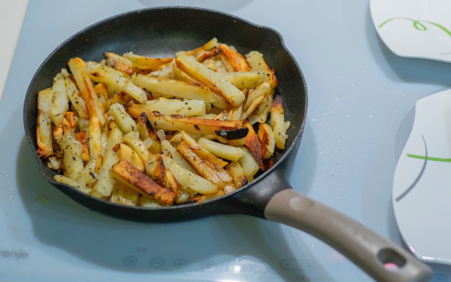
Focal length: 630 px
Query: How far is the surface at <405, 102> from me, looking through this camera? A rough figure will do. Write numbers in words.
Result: Six hundred eighty-two millimetres
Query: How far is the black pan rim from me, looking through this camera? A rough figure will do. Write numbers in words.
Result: Five hundred twenty-nine millimetres
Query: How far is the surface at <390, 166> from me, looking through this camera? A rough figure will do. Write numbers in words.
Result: Six hundred thirty millimetres
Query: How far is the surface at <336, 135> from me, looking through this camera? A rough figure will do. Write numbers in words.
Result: Six hundred fifty-one millimetres
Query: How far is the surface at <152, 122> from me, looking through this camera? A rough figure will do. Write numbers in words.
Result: Five hundred ninety-three millimetres
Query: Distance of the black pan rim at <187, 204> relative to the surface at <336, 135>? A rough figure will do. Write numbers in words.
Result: Two hundred one millimetres
